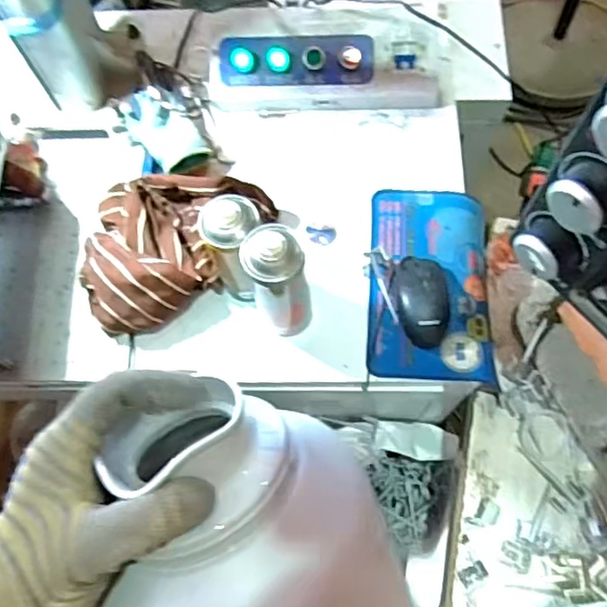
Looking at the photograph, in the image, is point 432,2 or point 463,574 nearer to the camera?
point 463,574

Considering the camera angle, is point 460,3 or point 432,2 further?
point 460,3

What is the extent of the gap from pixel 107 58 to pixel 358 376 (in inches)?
22.57

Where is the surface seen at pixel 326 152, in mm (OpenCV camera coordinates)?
(34, -222, 883)

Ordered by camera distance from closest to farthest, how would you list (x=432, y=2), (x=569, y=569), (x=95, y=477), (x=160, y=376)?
(x=95, y=477) < (x=160, y=376) < (x=569, y=569) < (x=432, y=2)

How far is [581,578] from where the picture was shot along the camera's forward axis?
0.700 m

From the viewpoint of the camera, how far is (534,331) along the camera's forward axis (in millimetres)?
802

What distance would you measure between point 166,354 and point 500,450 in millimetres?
453

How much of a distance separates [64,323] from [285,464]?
23.42 inches

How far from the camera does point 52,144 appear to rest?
0.939 m

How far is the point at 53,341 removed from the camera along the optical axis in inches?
31.09

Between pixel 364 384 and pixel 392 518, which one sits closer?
pixel 364 384

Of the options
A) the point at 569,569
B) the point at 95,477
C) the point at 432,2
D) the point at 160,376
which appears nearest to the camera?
the point at 95,477

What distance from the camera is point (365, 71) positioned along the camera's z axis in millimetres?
864

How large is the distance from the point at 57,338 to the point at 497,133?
1067 millimetres

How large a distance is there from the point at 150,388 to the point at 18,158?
0.677m

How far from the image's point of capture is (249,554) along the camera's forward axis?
27.3cm

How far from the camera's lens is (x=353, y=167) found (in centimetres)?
86.7

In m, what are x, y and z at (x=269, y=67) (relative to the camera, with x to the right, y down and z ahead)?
(-0.049, -0.338, 0.862)

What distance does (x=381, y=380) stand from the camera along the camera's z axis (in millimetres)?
755

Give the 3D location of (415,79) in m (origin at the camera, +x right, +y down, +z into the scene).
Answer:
(0.162, -0.323, 0.865)

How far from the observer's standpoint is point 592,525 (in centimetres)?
71.9

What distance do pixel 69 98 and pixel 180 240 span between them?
0.268 m
